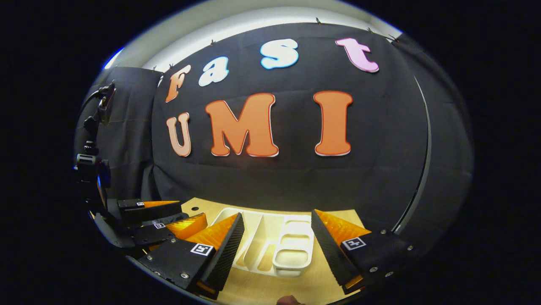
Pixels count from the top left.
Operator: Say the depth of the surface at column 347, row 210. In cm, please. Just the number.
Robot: 61.5
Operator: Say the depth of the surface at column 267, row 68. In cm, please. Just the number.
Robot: 49.4
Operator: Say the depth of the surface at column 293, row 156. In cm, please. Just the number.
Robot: 57.8
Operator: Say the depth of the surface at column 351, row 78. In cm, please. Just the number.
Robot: 40.9
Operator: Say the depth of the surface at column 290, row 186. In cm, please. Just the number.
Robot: 63.3
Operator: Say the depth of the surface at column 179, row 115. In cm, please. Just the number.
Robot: 69.9
